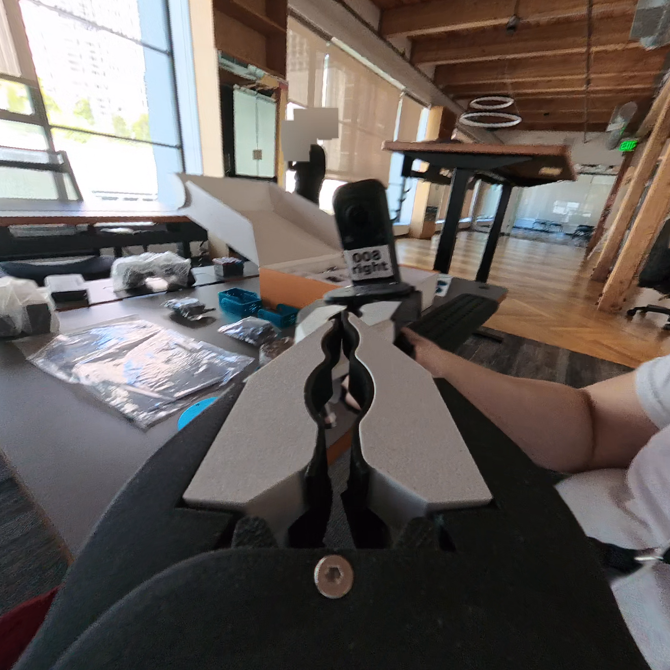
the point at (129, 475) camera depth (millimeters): 289
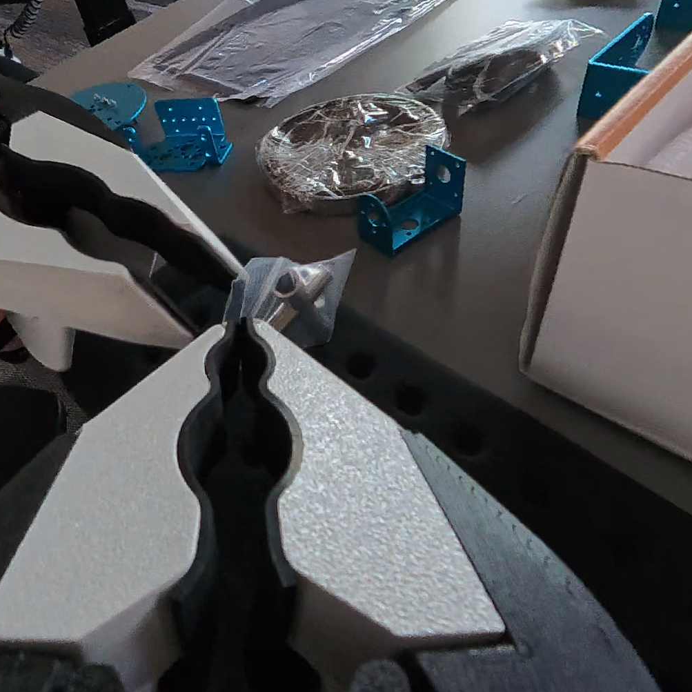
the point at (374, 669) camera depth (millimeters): 60
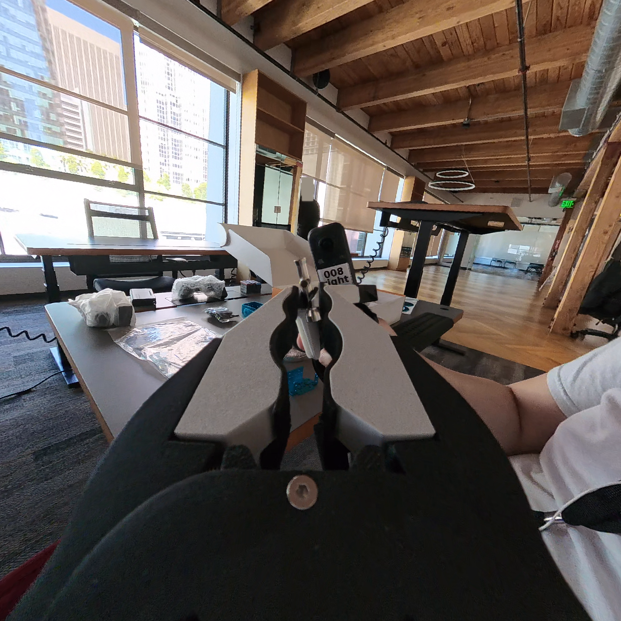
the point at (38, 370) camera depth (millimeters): 1531
